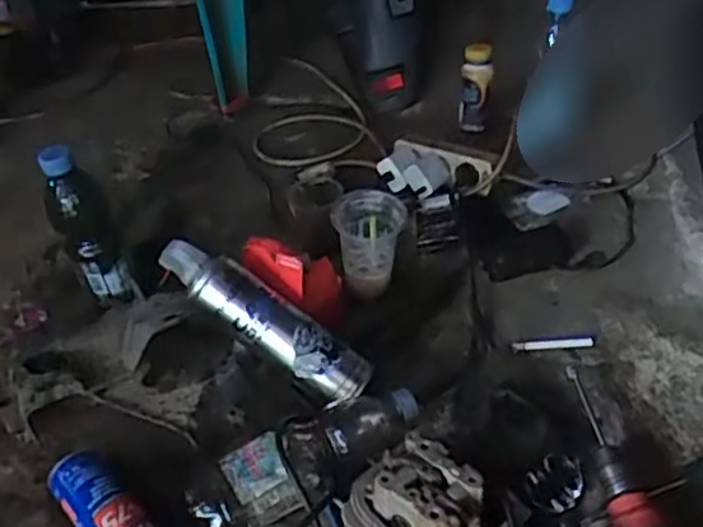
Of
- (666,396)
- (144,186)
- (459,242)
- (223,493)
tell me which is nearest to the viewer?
(223,493)

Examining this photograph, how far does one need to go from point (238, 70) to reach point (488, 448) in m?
0.895

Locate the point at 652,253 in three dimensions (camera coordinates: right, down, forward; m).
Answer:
(0.373, -0.012, 0.913)

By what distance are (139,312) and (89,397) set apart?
108 millimetres

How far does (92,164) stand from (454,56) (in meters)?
0.628

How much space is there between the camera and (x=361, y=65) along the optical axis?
1260 mm

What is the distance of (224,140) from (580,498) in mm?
777

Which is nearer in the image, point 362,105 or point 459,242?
point 459,242

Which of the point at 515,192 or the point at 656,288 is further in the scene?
the point at 515,192

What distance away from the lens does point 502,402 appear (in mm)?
718

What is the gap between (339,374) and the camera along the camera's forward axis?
2.440 ft

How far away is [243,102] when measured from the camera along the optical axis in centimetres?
126.1

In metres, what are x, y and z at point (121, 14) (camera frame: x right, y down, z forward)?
(-0.453, -0.490, 1.451)

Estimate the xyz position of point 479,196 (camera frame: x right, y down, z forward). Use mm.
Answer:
(174, -91, 1004)

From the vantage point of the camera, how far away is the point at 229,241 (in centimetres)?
97.2

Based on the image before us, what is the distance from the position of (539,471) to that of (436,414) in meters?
0.127

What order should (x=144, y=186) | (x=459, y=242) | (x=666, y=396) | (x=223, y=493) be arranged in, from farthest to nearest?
1. (x=144, y=186)
2. (x=459, y=242)
3. (x=666, y=396)
4. (x=223, y=493)

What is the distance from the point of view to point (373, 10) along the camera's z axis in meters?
1.194

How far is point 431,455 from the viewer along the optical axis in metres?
0.631

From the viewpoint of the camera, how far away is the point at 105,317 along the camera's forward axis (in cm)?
85.3

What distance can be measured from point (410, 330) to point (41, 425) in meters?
0.417

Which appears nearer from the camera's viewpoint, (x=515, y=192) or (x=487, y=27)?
(x=515, y=192)

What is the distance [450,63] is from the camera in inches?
50.16
